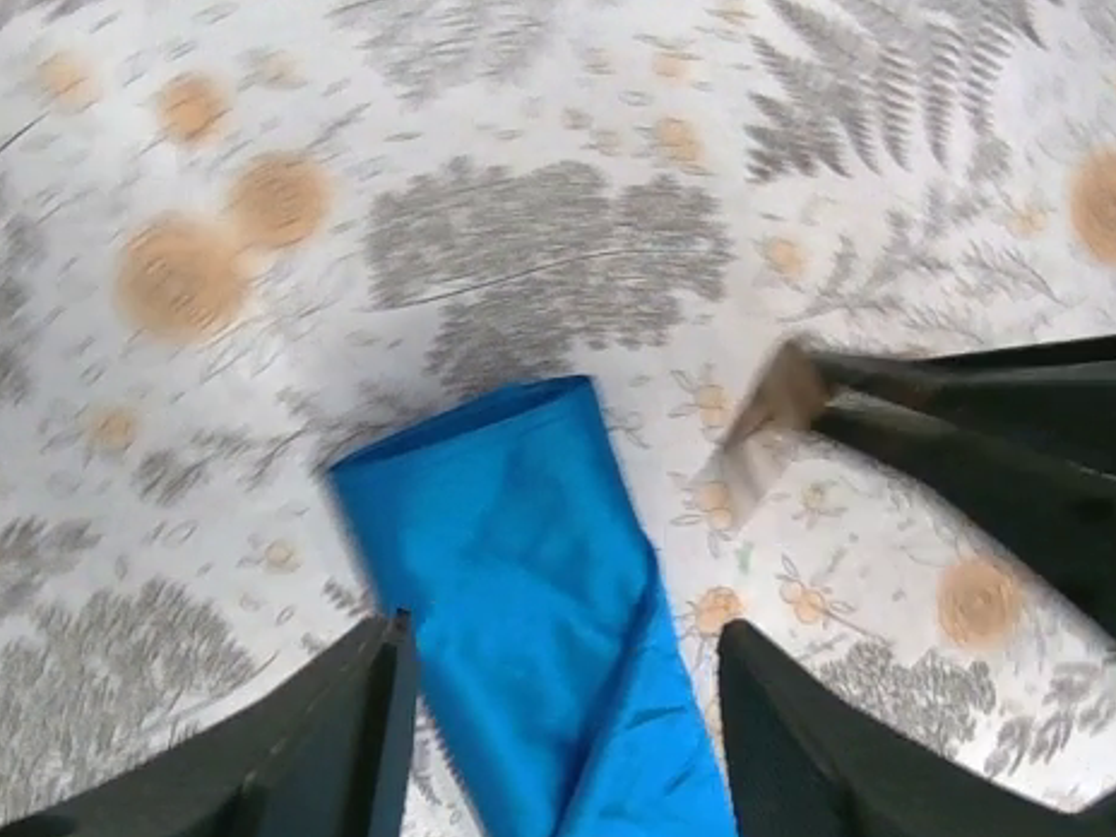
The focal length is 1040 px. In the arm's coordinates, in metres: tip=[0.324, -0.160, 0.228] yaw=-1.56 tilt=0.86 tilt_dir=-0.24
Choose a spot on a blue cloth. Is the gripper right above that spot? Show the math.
Blue cloth: pixel (489, 511)
Spot straight below the gripper: (401, 532)
Offset right in the picture ≈ 0.028 m
Offset up in the picture ≈ 0.006 m
Picture right, in the arm's axes = (cos(yaw), sin(yaw)) = (cos(-1.56), sin(-1.56)) = (0.011, -1.000)
Picture up, in the arm's axes = (-sin(yaw), cos(yaw)) = (1.000, 0.011)
Move = offset right × picture right + offset up × picture up = 0.028 × (0.011, -1.000) + 0.006 × (1.000, 0.011) = (0.006, -0.028) m
Goal = tip + move = (0.324, -0.160) + (0.006, -0.028) = (0.330, -0.188) m
Length of the move = √(0.006² + (-0.028)²) = 0.029 m
Lined up (within 0.02 m)? 0.029 ≥ 0.02, so no
